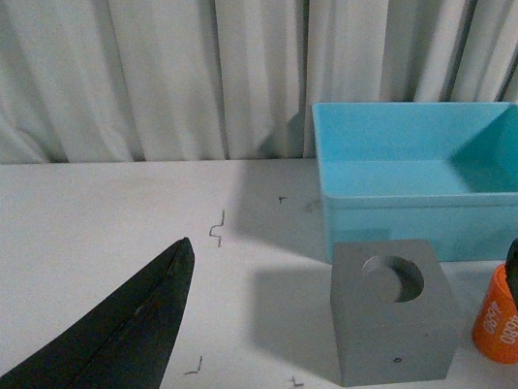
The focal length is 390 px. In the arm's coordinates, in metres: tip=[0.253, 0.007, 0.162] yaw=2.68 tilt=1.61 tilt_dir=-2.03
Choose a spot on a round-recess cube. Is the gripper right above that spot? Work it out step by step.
Round-recess cube: pixel (394, 321)
Where the gripper would land: below the image
Error right in the image ≈ 0.060 m
Error up in the image ≈ 0.113 m
Image right, in the arm's axes = (cos(yaw), sin(yaw)) = (cos(2.68), sin(2.68)) = (-0.895, 0.445)
Image up, in the arm's axes = (-sin(yaw), cos(yaw)) = (-0.445, -0.895)
Move = error right × image right + error up × image up = 0.060 × (-0.895, 0.445) + 0.113 × (-0.445, -0.895) = (-0.104, -0.074) m
New position = tip + move = (0.253, 0.007) + (-0.104, -0.074) = (0.149, -0.067) m
Length of the move = √((-0.104)² + (-0.074)²) = 0.128 m
Lined up (within 0.02 m)? 0.128 ≥ 0.02, so no
